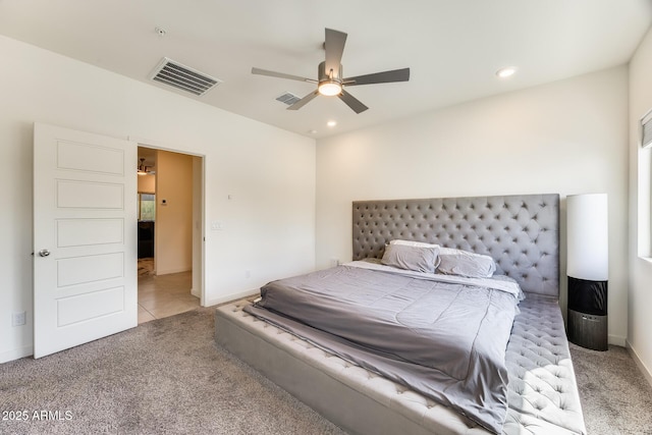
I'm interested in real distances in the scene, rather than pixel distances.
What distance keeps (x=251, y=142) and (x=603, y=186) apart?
453cm

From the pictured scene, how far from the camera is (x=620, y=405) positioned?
187 cm

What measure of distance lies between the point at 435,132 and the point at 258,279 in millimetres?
3643

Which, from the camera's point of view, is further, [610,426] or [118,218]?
[118,218]

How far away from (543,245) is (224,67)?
4042 millimetres

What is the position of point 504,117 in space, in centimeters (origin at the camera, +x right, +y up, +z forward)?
(225, 125, 332)

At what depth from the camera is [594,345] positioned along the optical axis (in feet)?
8.41

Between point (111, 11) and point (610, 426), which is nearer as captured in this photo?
point (610, 426)

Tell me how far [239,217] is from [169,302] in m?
1.67

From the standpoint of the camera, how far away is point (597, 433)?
64.2 inches

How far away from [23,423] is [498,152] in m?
4.98

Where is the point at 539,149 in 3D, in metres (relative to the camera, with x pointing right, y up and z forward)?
(2.51, 0.80, 3.11)

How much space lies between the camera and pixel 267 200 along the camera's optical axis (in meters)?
4.61

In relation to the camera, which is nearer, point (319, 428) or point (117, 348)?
point (319, 428)

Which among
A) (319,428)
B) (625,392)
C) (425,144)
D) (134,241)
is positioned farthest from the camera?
(425,144)

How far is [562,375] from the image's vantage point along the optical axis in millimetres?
1516

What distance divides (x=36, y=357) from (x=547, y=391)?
13.1 ft

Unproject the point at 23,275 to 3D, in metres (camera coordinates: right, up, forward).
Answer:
(-2.85, -0.55, 2.49)

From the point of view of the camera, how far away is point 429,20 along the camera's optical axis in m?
2.12

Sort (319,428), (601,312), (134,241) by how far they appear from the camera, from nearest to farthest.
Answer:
(319,428) → (601,312) → (134,241)

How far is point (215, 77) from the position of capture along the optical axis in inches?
119

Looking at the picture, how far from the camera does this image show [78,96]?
276 centimetres

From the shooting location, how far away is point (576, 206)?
2680mm
